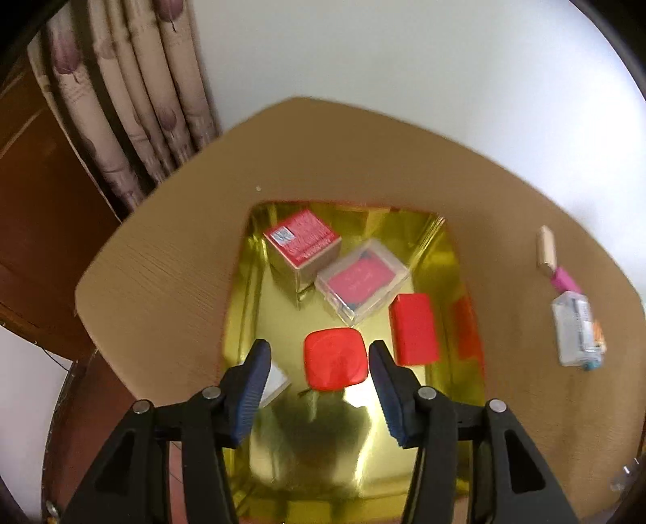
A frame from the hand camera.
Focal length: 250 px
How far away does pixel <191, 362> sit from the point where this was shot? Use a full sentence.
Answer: Measured from the camera, pixel <191, 362> is 7.3 inches away.
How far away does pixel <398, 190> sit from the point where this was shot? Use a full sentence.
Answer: Measured from the camera, pixel <398, 190> is 11.5 inches away.
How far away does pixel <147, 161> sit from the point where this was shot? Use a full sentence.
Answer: Measured from the camera, pixel <147, 161> is 20.6 inches away.
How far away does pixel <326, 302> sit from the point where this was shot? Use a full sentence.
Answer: Measured from the camera, pixel <326, 302> is 8.4 inches away.
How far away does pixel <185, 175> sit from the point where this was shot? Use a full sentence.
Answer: Measured from the camera, pixel <185, 175> is 12.1 inches away.
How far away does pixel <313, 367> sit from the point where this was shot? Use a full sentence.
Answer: Measured from the camera, pixel <313, 367> is 6.6 inches away.
